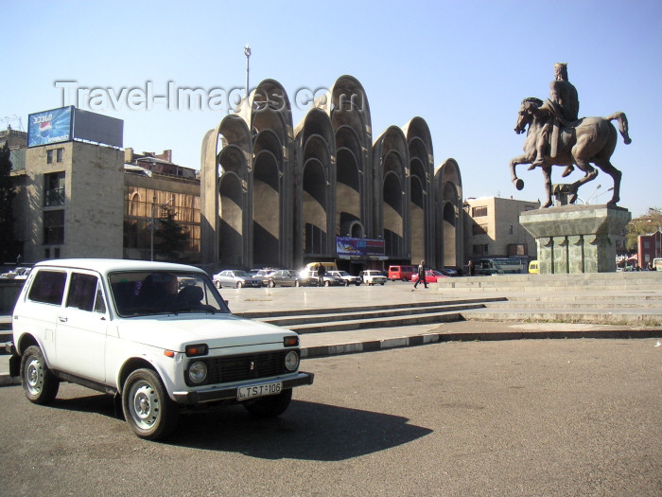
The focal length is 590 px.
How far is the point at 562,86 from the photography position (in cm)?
2166

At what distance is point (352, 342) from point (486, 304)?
28.1ft

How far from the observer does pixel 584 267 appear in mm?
21500

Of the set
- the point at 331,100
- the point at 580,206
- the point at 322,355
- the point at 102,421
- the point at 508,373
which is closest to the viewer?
the point at 102,421

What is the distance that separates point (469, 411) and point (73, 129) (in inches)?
2214

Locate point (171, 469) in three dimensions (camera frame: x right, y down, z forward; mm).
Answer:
(-1231, 1702, 4547)

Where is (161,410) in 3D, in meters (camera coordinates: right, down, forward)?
(-1.48, 1.41, 5.14)

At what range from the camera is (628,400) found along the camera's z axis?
668 cm

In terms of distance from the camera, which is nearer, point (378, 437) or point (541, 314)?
point (378, 437)

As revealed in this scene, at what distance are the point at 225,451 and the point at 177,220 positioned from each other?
209 feet

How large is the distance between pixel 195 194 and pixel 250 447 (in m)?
65.5

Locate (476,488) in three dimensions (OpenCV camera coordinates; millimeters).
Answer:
(1019, 1680, 4133)

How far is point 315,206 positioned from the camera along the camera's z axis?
68625mm

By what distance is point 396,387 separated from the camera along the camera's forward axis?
7891 mm

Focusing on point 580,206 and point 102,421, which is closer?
point 102,421

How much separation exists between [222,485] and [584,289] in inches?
708

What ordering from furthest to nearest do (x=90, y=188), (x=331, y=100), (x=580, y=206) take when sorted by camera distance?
(x=331, y=100) > (x=90, y=188) > (x=580, y=206)

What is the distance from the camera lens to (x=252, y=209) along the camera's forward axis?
5816 cm

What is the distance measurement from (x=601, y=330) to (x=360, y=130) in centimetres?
6067

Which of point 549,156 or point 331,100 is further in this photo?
point 331,100

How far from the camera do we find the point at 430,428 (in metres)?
5.76

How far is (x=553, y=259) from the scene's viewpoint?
22.2 metres

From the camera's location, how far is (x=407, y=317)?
52.3 ft
